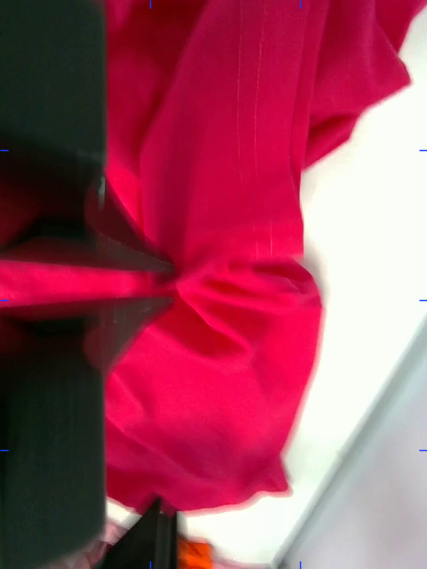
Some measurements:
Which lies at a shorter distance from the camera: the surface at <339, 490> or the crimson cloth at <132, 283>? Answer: The crimson cloth at <132, 283>
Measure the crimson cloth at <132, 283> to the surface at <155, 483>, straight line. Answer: Around 297 mm
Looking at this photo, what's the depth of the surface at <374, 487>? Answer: Around 377 mm
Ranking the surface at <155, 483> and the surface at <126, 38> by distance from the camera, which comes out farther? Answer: The surface at <155, 483>
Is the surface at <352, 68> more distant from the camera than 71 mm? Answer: Yep
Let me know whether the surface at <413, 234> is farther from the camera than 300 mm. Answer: Nope
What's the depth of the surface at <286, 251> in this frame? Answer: Around 159 mm
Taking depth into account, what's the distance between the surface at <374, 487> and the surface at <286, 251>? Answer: Around 352 mm
